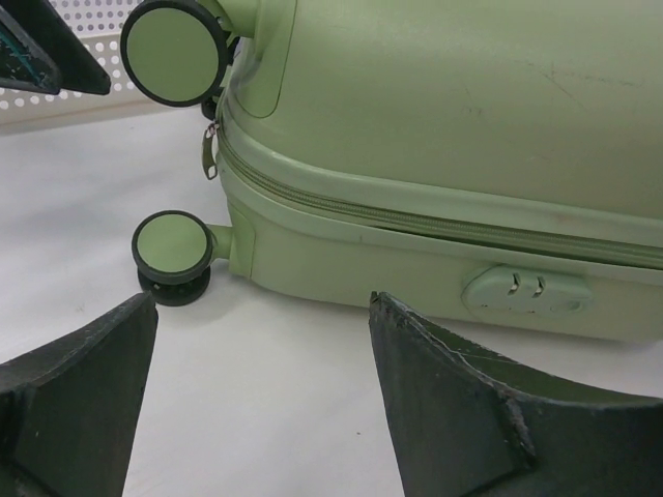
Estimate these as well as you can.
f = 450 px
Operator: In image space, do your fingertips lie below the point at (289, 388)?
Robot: no
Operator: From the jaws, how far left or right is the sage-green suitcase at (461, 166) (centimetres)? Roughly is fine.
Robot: 10 cm to the right
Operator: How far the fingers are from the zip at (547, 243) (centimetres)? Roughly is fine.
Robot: 20 cm
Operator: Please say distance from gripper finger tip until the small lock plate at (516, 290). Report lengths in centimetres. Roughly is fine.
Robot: 21 cm
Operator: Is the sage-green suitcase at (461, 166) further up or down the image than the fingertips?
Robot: up
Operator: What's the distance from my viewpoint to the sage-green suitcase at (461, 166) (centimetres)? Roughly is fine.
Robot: 23 cm
